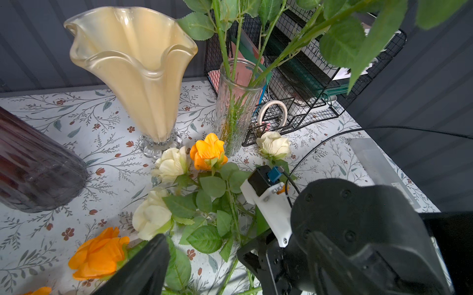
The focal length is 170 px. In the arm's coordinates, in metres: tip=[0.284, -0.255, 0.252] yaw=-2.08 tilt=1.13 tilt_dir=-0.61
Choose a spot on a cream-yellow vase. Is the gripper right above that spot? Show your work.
Cream-yellow vase: pixel (132, 45)
Spot straight below the gripper: (209, 268)
Error right in the picture ≈ -0.156 m
Error up in the picture ≈ 0.260 m
Picture right, in the arm's axes = (cos(yaw), sin(yaw)) = (cos(-2.08), sin(-2.08)) = (-0.487, -0.873)
Picture up, in the arm's axes = (-sin(yaw), cos(yaw)) = (0.873, -0.487)
Move = error right × picture right + error up × picture up = -0.156 × (-0.487, -0.873) + 0.260 × (0.873, -0.487) = (0.303, 0.010) m
Target = tip + move = (0.284, -0.255) + (0.303, 0.010) = (0.587, -0.245) m
Distance to move = √(0.303² + 0.010²) = 0.303 m
Lined up (within 0.02 m)? 0.303 ≥ 0.02, so no
